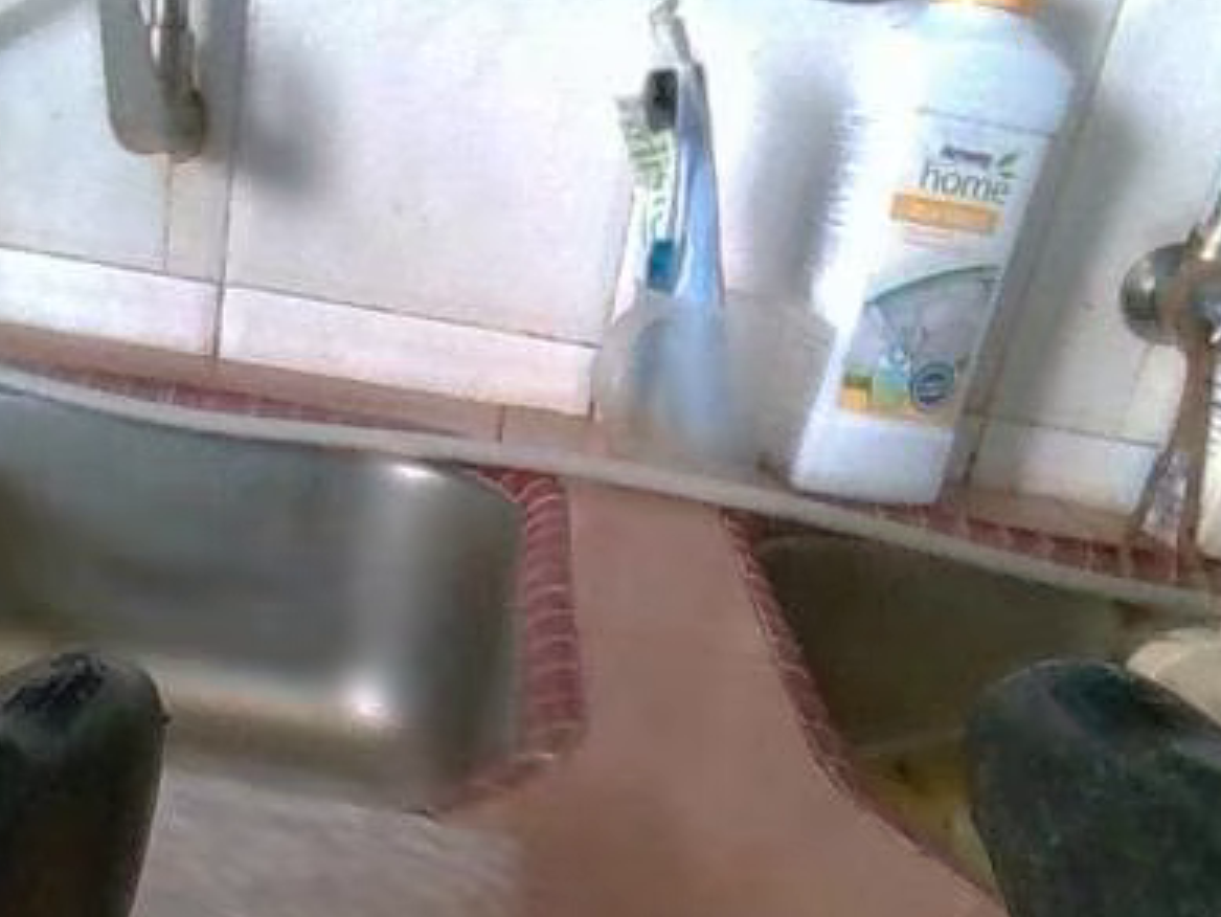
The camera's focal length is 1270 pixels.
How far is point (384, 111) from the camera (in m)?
0.593
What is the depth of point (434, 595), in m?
0.559
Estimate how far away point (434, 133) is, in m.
0.595
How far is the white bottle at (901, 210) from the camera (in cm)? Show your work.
Actual size ≈ 7.7 cm
Opposite edges: (838, 189), (1013, 248)
Apparent size = √((1013 - 838)² + (248 - 189)²) = 185 px
Distance from the camera = focal length · actual size / apparent size = 1270 · 7.7 / 185 = 52.9 cm
